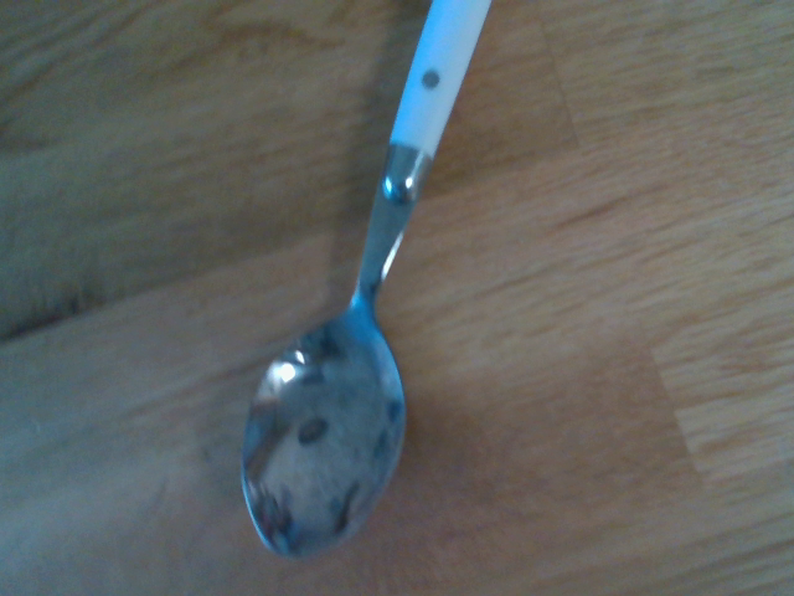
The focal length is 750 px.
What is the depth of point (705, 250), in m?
0.22
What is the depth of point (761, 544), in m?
0.21
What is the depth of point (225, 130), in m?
0.23
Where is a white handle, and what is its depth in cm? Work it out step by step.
Position in the image: (453, 25)
Endpoints: (412, 62), (462, 79)
Span in the image = sqrt((462 - 412)^2 + (79 - 62)^2) = 53 px
Real span: about 1.5 cm
Depth = focal length * real span / span in the image = 750 * 1.5 / 53 = 21.2 cm
